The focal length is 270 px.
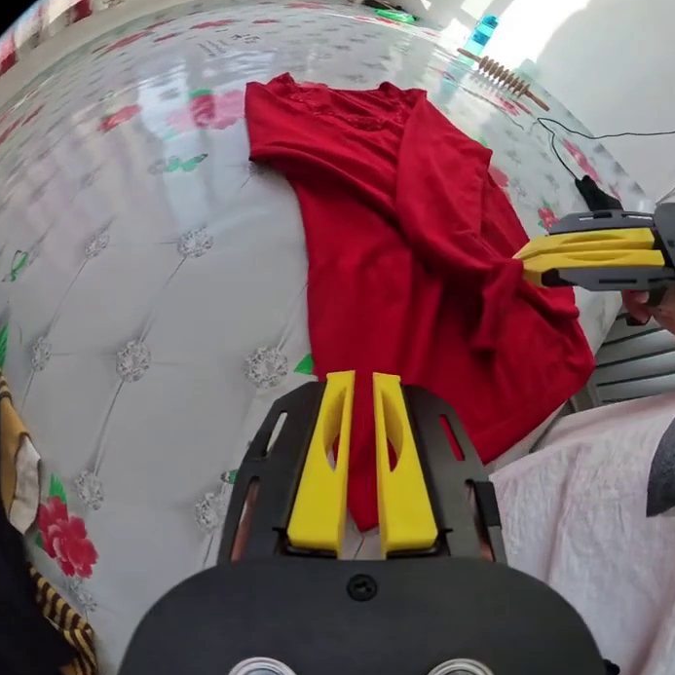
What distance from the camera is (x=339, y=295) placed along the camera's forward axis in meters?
0.26

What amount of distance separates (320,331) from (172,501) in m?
0.20

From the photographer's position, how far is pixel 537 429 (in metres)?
0.26

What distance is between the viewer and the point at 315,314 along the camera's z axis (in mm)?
256

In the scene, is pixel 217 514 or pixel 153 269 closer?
pixel 217 514

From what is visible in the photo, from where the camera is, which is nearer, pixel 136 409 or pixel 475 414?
pixel 136 409

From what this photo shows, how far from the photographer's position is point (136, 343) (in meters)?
0.22

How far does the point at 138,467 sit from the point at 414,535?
0.24 metres

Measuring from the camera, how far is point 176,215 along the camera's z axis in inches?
10.45

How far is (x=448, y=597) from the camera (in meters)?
0.04

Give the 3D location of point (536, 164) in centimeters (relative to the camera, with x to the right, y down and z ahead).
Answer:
(45.3, -44.0, 47.7)

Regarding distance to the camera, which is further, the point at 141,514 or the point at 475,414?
the point at 475,414

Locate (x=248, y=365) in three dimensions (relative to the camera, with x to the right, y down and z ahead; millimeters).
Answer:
(-78, 23, 234)

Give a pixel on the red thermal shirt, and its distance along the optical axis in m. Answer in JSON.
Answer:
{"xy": [404, 270], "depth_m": 0.282}

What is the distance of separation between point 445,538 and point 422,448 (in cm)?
3.0

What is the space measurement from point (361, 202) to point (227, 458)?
0.980ft

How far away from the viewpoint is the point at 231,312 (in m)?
0.24

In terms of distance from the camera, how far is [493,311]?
0.26 metres

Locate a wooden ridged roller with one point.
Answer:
(502, 79)
